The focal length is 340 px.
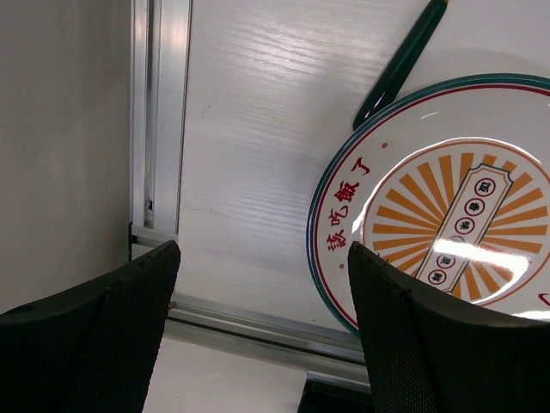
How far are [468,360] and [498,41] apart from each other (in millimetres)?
203

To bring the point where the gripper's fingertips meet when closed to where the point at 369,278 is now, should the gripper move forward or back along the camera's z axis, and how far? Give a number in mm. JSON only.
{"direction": "back", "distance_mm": 35}

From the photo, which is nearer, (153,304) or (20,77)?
(153,304)

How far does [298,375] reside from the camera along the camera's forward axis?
28.7cm

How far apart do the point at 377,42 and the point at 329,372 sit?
25.3 cm

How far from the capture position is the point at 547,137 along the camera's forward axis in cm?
20.3

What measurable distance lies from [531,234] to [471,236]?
3.8 cm

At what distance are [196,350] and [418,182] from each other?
0.228m

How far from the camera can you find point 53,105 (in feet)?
0.777

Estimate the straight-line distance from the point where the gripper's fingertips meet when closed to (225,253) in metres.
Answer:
0.121

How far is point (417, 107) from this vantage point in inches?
8.15

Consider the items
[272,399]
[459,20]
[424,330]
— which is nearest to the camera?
[424,330]

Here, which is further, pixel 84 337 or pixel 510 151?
pixel 510 151

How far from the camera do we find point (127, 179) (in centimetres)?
27.7

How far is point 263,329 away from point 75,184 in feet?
0.629

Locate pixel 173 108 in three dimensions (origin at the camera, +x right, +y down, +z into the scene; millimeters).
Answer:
(-72, -71, 236)

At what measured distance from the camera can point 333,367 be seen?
287 mm

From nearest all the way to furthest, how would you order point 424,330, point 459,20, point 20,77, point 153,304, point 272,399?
point 424,330
point 153,304
point 459,20
point 20,77
point 272,399

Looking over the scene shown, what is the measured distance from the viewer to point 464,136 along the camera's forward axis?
0.209m

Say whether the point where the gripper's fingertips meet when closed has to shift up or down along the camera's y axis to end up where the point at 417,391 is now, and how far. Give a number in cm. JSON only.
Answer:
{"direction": "down", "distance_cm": 2.5}

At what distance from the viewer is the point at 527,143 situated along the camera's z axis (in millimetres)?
205

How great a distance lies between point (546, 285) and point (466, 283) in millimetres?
53

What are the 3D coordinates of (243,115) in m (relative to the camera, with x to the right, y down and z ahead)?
(-0.021, -0.063, 0.225)

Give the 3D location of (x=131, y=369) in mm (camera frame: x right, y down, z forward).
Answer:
(-43, 48, 101)

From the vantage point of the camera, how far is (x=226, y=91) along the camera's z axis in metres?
0.221

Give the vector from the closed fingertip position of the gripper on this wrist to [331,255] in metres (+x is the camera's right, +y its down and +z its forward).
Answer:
(0.046, 0.016, 0.088)

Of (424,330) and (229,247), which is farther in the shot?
(229,247)
